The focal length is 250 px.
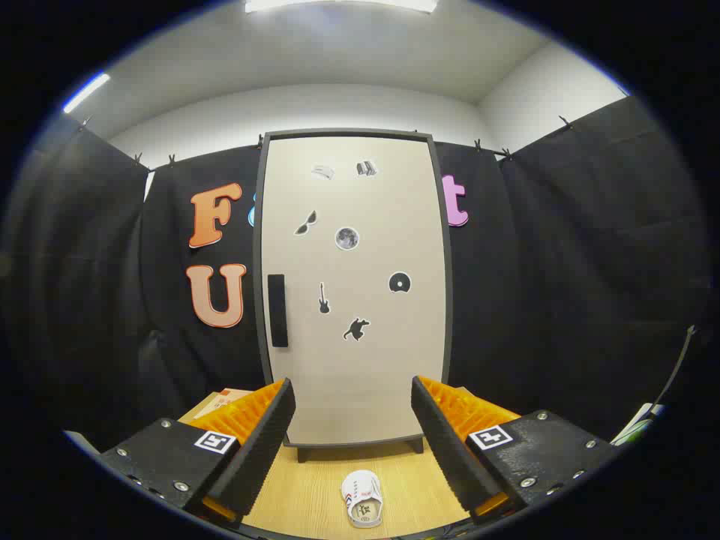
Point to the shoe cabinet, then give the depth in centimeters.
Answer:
(353, 285), 46.3 centimeters

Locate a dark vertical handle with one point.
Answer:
[277,310]

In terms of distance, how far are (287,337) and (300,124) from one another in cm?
134.1

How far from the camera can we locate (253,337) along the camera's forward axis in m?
0.990

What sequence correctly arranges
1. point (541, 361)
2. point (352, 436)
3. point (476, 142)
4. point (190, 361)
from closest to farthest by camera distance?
1. point (352, 436)
2. point (541, 361)
3. point (190, 361)
4. point (476, 142)

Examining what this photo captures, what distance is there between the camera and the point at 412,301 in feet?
1.548

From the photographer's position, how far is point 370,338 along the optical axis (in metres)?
0.459

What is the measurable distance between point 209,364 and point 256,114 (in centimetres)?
166.8

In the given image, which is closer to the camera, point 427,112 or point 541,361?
point 541,361

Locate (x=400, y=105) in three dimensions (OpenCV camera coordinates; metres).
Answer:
(0.274, -1.240, 1.247)

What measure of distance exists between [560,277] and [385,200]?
889 millimetres

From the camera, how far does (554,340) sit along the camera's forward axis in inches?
30.89

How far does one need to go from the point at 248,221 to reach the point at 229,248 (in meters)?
0.166

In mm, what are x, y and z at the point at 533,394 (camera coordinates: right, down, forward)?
(847, 674, 810)

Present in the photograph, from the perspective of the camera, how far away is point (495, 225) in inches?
44.81

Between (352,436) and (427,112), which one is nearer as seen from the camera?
(352,436)

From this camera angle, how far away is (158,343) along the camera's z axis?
2.874 feet

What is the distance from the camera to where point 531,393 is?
826 millimetres

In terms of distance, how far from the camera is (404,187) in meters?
0.487

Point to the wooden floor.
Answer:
[317,480]
